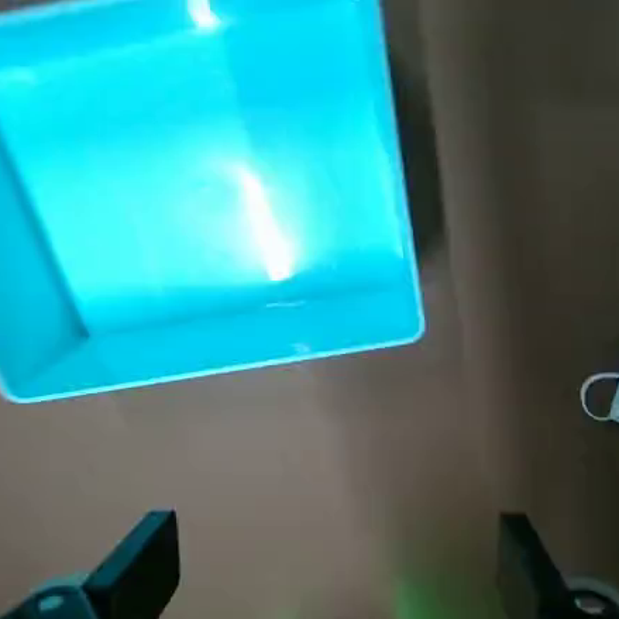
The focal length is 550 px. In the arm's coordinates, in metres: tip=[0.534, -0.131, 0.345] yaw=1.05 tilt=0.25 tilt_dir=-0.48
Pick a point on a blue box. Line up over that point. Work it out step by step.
Blue box: at (162, 185)
Spot straight below the gripper: (362, 258)
Error right in the picture ~ -0.161 m
Error up in the picture ~ 0.063 m
Picture right, in the arm's axes = (cos(yaw), sin(yaw)) = (cos(1.05), sin(1.05)) = (0.498, 0.867)
Picture up, in the arm's axes = (-sin(yaw), cos(yaw)) = (-0.867, 0.498)
Move = error right * picture right + error up * picture up = -0.161 * (0.498, 0.867) + 0.063 * (-0.867, 0.498) = (-0.135, -0.108) m
Goal = tip + move = (0.534, -0.131) + (-0.135, -0.108) = (0.399, -0.239) m
Length of the move = sqrt((-0.135)**2 + (-0.108)**2) = 0.173 m
Lined up to begin with (within 0.02 m)? 0.173 >= 0.02, so no
